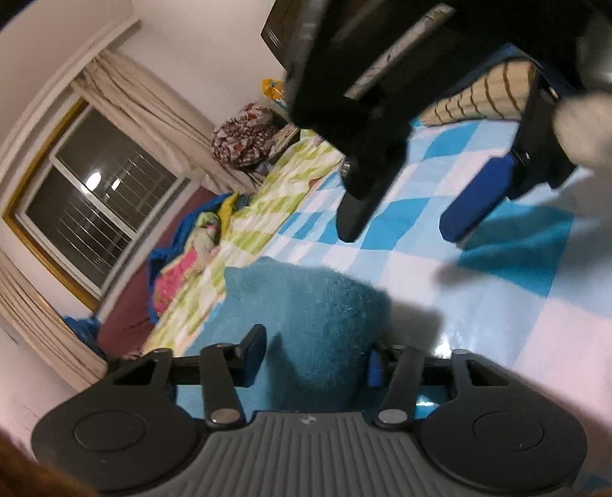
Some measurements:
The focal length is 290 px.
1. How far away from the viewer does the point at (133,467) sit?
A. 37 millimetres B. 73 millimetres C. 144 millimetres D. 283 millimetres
A
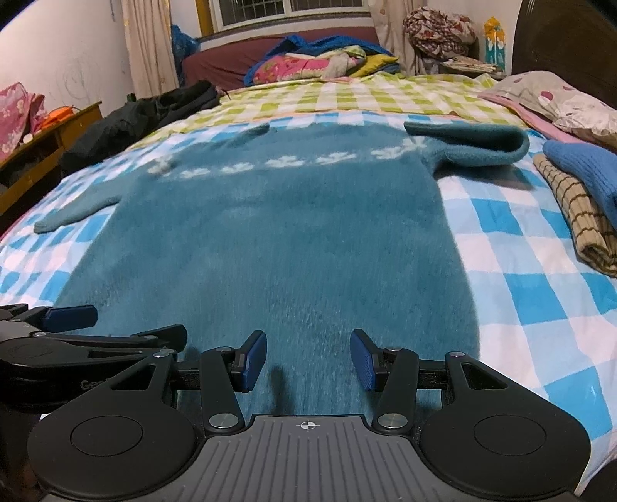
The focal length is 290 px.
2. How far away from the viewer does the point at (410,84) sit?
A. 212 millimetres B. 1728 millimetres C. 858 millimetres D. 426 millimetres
C
